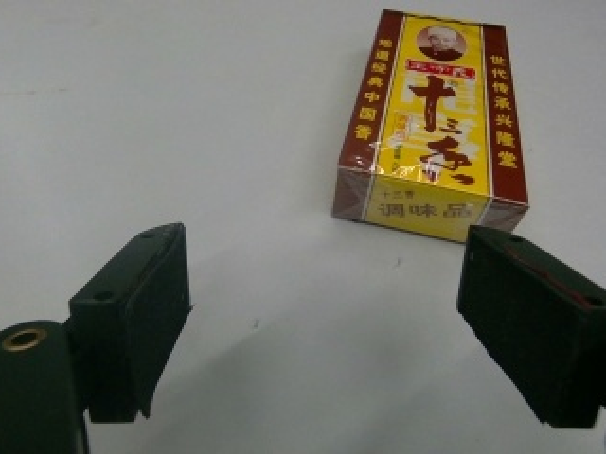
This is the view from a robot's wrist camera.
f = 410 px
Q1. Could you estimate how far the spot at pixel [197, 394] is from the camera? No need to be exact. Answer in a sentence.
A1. The estimated depth of the spot at pixel [197, 394] from the camera is 108 mm.

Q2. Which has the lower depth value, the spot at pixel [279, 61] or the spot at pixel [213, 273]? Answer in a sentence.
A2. From the camera's viewpoint, the closer of the spot at pixel [279, 61] and the spot at pixel [213, 273] is the spot at pixel [213, 273].

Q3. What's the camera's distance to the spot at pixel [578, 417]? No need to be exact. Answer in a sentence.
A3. In this image, the depth of the spot at pixel [578, 417] is roughly 70 mm.

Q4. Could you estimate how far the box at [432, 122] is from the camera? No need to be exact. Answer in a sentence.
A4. In camera coordinates, the box at [432, 122] has a depth of 147 mm.

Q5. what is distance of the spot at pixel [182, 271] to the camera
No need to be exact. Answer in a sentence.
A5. From where the picture was taken, the spot at pixel [182, 271] is about 93 mm away.

